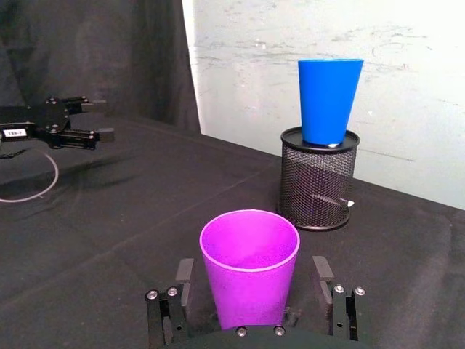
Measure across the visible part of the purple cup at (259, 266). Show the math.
Actual size ~ 5.2 cm
Opposite edges: (207, 271), (294, 264)
Size in pixels = sqrt((294 - 207)**2 + (271 - 264)**2) = 87 px
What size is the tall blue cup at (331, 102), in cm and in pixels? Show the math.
Actual size ~ 8.2 cm
Opposite edges: (330, 60), (332, 143)
Size in pixels = sqrt((332 - 330)**2 + (143 - 60)**2) = 83 px
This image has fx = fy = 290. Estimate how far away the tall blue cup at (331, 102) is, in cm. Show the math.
Depth = focal length * actual size / size in pixels = 290 * 8.2 / 83 = 28.7 cm
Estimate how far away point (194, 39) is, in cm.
99.7
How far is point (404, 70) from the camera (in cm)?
57.2
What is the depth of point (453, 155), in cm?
55.8
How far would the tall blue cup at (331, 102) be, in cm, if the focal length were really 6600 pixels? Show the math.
Depth = focal length * actual size / size in pixels = 6600 * 8.2 / 83 = 652.0 cm
